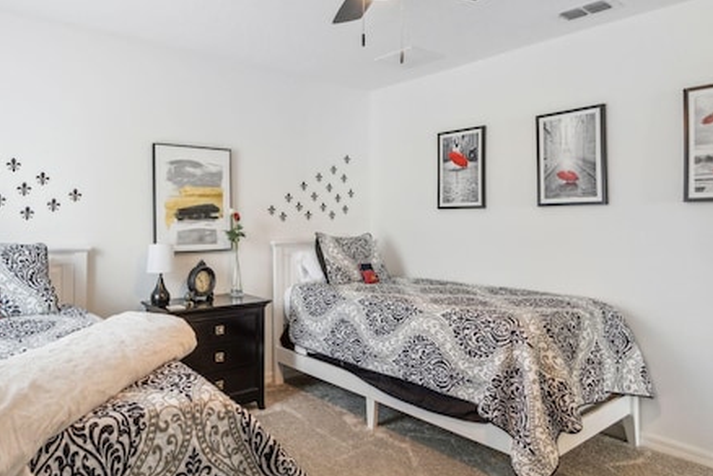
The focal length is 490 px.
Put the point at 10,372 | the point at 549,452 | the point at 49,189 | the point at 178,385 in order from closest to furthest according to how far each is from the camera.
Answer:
the point at 10,372 → the point at 178,385 → the point at 549,452 → the point at 49,189

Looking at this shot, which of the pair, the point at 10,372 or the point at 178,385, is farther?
the point at 178,385

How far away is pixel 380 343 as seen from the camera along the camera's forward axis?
3.03m

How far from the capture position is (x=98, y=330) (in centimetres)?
165

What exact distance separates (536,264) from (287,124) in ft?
7.15

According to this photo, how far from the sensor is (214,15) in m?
2.80

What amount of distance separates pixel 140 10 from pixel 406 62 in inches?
78.4

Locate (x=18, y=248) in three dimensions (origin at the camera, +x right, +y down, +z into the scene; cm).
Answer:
(-179, 6, 242)

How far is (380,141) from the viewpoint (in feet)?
15.2

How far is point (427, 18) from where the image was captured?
3.02 metres

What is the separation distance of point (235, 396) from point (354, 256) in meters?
1.39

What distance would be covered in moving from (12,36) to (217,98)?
4.51 ft

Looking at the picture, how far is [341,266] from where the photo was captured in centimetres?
381

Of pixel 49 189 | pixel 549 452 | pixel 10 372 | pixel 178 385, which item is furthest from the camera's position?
pixel 49 189

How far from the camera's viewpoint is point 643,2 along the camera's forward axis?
9.58 ft

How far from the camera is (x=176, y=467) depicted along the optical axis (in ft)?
4.24

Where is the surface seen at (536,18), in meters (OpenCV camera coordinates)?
(1.08, -1.34, 3.10)

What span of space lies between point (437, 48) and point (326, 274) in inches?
72.3

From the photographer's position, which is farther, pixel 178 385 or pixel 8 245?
pixel 8 245

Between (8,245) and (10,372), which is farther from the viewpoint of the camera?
(8,245)

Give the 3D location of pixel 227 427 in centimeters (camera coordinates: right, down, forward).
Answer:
(-38, 54, 141)

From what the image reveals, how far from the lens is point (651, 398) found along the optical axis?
10.1 feet

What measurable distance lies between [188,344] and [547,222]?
8.69 ft
